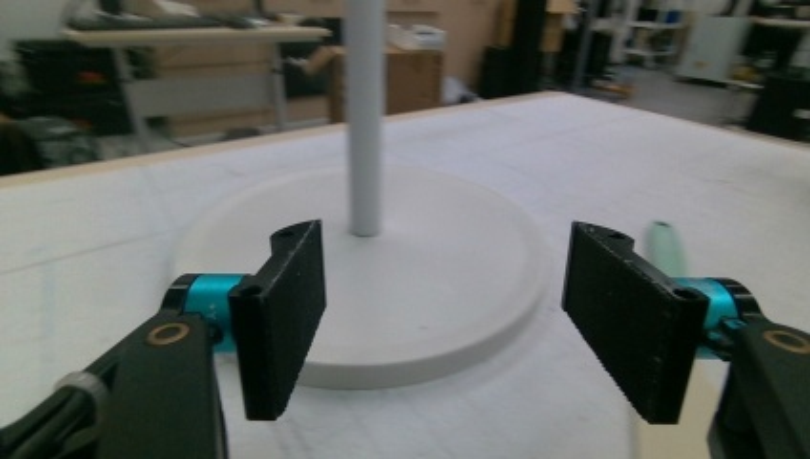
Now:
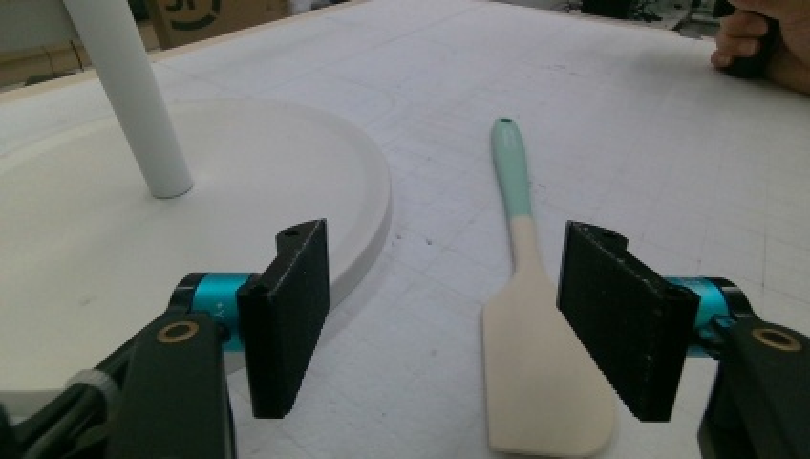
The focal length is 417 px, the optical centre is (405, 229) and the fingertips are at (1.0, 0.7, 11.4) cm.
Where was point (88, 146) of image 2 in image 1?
[305, 186]
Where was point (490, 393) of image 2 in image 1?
out of view
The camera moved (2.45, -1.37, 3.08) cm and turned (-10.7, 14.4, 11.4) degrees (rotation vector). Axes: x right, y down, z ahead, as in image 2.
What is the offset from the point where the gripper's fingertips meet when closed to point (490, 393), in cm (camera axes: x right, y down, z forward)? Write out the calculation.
Same point in image 1: out of view, so can't triangulate
Depth by eye ≈ 13.2 cm
Right of the camera = (x − centre x) × depth ÷ focal length = (490 − 405) × 13.2 ÷ 417 = 2.7 cm
Down from the camera = (y − centre y) × depth ÷ focal length = (393 − 229) × 13.2 ÷ 417 = 5.2 cm
From the fingertips = (right, down, depth) − fingertips = (2.7, 5.2, 13.2) − (1.0, 0.7, 11.4) = (1.7, 4.5, 1.8) cm
Is that point where the fingertips would close? no
